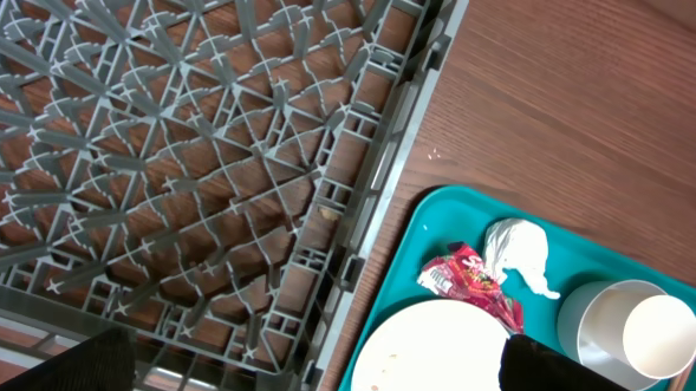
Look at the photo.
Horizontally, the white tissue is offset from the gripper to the right.
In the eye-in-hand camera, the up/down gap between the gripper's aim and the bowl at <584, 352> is 23 cm down.
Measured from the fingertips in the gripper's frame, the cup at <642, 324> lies 30 cm right, 17 cm down and 20 cm forward.
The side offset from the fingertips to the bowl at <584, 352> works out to 27 cm right.
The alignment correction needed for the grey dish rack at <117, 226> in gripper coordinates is 19 cm left and 10 cm down.
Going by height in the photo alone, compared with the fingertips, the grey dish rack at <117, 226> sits higher.
